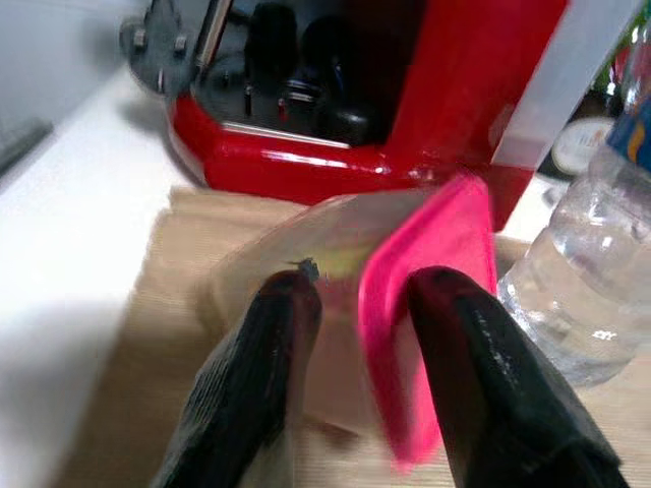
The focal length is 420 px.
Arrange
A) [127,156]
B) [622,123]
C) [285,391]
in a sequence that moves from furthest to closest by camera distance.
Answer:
[127,156] > [622,123] > [285,391]

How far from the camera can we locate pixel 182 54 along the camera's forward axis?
0.824ft

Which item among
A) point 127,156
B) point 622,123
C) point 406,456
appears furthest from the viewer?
point 127,156

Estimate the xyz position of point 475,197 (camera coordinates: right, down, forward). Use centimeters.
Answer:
(5.1, -1.8, 14.7)

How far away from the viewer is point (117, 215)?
0.22 metres

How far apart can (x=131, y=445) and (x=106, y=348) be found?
43 millimetres

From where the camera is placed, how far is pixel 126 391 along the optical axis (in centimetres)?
15.2

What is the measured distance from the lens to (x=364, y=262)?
0.328 feet

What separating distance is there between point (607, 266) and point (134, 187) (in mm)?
241

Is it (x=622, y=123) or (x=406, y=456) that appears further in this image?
(x=622, y=123)

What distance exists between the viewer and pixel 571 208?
0.16m

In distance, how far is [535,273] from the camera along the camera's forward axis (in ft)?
0.56

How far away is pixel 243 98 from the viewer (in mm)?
285

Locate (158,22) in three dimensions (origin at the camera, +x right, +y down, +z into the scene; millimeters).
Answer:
(-103, -134, 239)

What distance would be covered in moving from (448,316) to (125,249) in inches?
7.12

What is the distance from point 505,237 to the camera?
307 mm

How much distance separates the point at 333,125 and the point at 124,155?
0.14 metres

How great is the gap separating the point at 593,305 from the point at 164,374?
0.16 metres

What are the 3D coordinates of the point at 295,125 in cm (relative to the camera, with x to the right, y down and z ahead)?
(-2.5, -8.1, 27.0)

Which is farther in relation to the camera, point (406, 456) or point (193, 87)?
point (193, 87)

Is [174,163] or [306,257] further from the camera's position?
[174,163]

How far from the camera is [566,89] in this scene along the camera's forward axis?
0.781 feet
